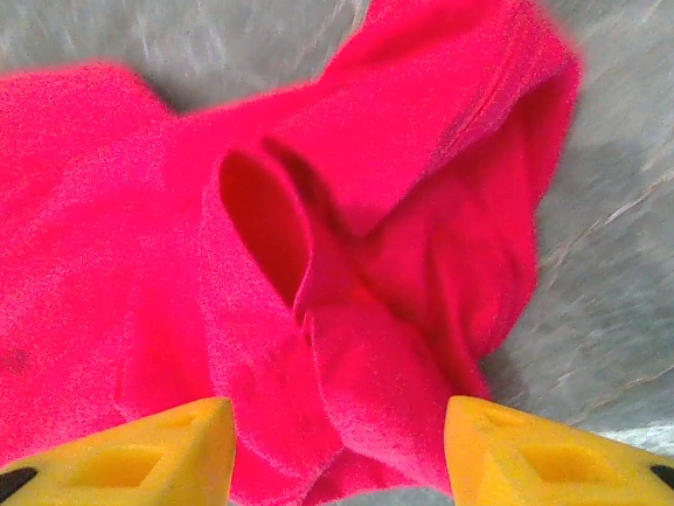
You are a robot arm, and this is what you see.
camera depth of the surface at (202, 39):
206 mm
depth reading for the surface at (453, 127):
117 mm
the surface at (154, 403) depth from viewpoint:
173 mm
